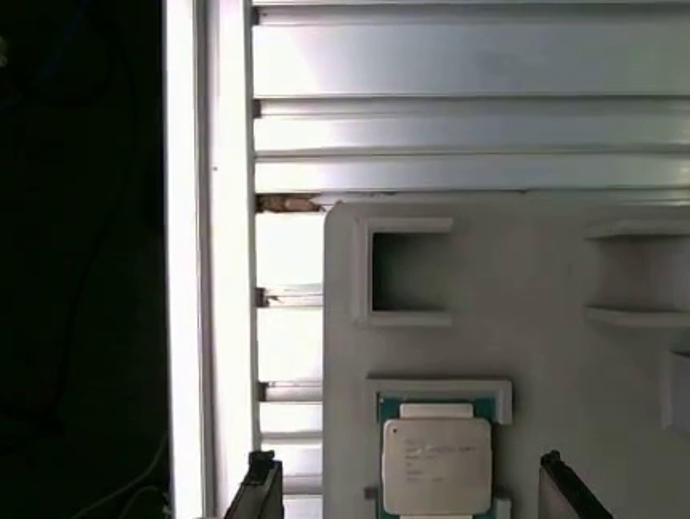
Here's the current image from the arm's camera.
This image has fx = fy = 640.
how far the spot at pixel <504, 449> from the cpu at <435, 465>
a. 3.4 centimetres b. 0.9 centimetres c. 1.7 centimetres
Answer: a.
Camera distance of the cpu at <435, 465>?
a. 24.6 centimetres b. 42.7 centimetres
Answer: a.
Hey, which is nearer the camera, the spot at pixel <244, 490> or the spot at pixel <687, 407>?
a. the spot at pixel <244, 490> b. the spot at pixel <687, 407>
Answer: a.
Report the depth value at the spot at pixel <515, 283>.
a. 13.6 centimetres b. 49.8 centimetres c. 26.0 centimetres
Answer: c.
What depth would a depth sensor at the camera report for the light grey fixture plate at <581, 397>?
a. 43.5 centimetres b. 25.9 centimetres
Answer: b.
